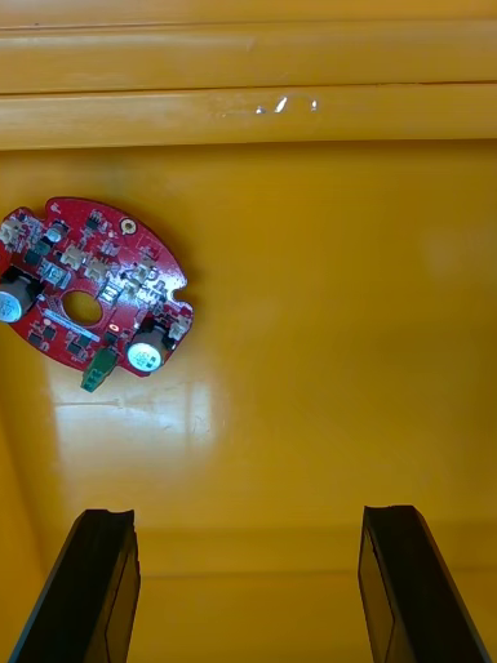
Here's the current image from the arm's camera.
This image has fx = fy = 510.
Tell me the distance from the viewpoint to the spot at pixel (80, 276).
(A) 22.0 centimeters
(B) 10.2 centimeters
(A)
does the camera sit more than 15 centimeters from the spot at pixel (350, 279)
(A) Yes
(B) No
(A)
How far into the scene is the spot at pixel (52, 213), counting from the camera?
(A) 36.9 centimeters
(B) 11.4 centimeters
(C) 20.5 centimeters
(C)
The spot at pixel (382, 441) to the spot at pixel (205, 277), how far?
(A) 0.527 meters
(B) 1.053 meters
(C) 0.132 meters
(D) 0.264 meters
(C)
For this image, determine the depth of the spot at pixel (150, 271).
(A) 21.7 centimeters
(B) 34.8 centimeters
(A)
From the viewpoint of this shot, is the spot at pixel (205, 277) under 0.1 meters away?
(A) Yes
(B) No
(B)
